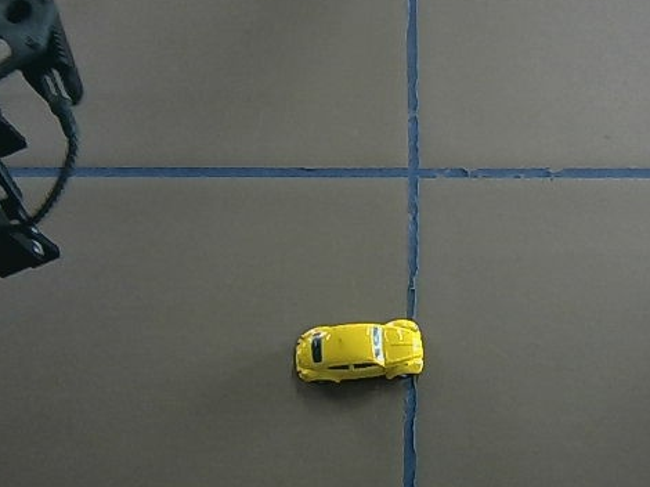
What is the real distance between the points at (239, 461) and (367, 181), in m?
0.277
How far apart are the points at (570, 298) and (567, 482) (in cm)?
16.3
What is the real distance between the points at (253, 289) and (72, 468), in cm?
21.0
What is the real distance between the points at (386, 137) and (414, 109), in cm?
4.0
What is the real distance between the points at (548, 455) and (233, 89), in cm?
45.7
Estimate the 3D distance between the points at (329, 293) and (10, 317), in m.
0.279
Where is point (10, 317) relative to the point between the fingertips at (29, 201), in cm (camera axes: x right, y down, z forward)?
-8.8, 8.6, 17.1
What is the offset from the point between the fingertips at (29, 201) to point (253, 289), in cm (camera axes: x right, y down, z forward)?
12.2, 6.2, 18.3
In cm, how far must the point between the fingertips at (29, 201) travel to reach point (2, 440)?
23.9
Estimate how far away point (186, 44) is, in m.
0.942
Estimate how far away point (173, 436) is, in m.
0.810
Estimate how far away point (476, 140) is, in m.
0.909
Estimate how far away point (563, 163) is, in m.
0.901
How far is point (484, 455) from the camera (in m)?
0.802
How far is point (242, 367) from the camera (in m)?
0.828
